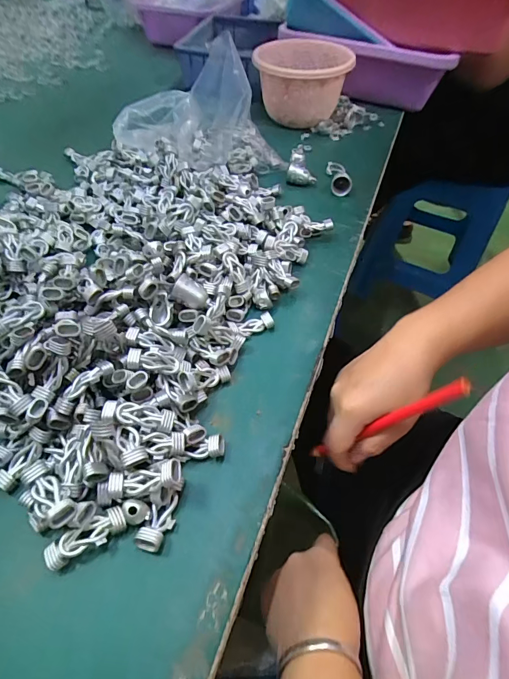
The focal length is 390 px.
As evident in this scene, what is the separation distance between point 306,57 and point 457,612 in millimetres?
740

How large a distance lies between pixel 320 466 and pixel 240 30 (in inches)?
35.88

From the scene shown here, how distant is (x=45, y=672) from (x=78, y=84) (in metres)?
0.90

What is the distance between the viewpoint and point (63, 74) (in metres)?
0.77

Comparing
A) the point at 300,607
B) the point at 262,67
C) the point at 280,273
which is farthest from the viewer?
the point at 262,67

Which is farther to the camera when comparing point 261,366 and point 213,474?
point 261,366

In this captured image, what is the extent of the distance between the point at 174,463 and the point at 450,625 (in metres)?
0.16

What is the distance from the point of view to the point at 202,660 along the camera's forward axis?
0.20 meters

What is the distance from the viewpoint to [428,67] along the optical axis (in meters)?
0.57

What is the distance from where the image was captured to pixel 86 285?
0.31 m

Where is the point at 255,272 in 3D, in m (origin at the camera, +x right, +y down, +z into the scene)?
(0.001, -0.063, 0.363)

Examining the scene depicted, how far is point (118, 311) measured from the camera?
11.95 inches

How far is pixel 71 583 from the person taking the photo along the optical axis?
0.22m

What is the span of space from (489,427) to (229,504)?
164 millimetres

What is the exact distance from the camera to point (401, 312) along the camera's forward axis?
1.27m

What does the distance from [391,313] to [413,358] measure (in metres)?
1.01

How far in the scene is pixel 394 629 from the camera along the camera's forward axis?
10.34 inches

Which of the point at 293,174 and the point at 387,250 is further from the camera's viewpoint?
the point at 387,250

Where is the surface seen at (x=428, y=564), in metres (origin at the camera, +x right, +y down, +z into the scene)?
(0.098, 0.126, 0.218)

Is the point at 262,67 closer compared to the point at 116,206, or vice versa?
the point at 116,206

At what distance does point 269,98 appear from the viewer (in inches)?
23.55

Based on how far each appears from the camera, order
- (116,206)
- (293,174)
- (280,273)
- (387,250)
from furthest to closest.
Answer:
(387,250) > (293,174) > (116,206) > (280,273)

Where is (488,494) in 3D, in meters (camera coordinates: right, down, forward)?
(0.129, 0.086, 0.215)
